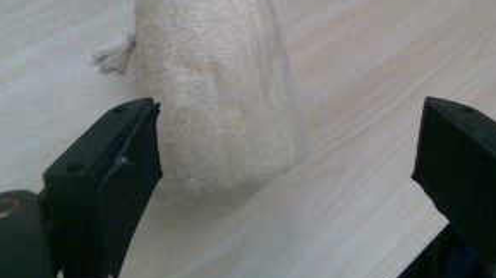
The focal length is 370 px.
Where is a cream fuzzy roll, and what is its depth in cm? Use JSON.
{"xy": [210, 66], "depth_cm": 12.9}
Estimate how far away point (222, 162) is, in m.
0.125
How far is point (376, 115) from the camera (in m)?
0.228
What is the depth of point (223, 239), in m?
0.183
